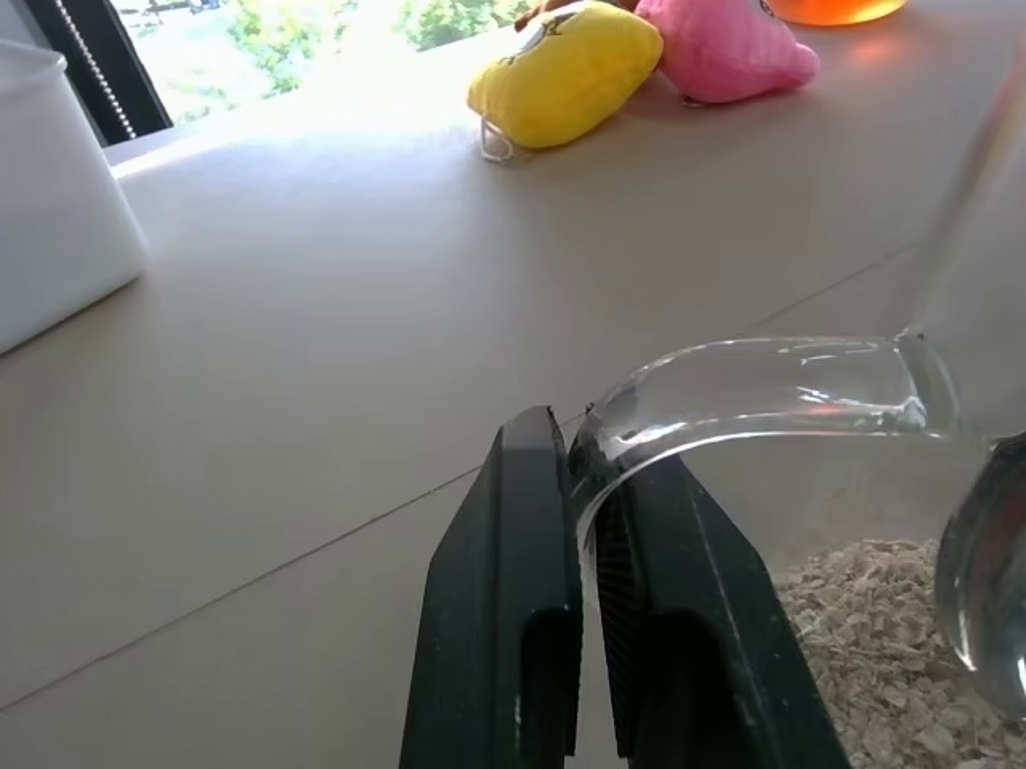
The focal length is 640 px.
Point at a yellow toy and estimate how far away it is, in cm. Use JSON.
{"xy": [569, 72], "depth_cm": 31.1}
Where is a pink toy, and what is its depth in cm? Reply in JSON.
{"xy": [728, 50], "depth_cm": 33.5}
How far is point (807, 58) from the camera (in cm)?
34.7
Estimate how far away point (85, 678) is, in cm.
14.5
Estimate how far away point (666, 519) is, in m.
0.070
